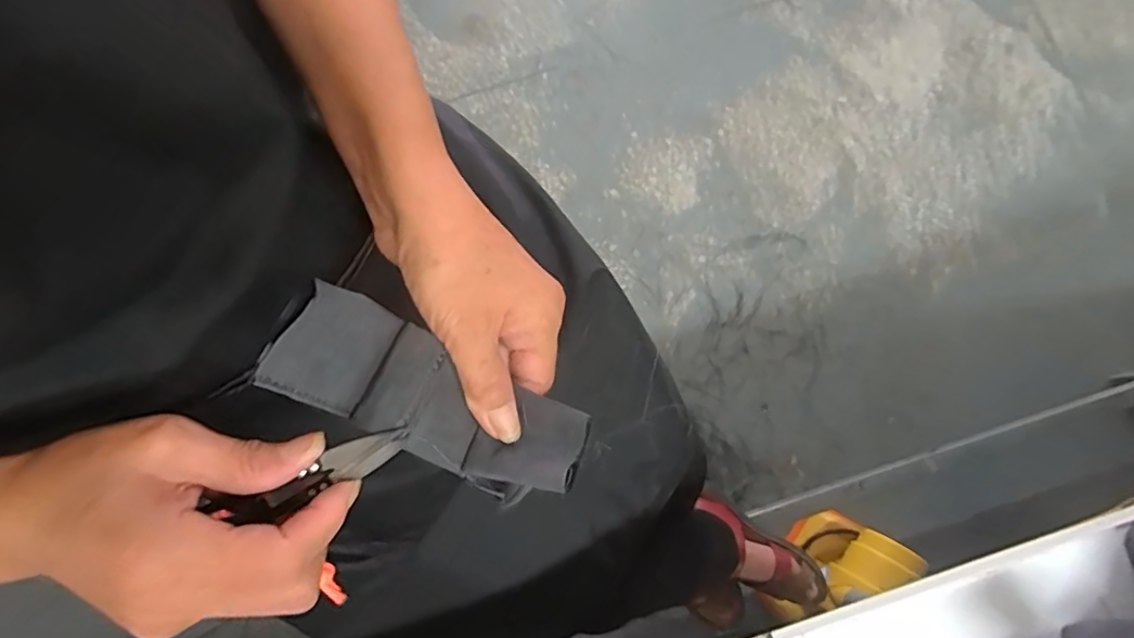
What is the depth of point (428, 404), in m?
0.23
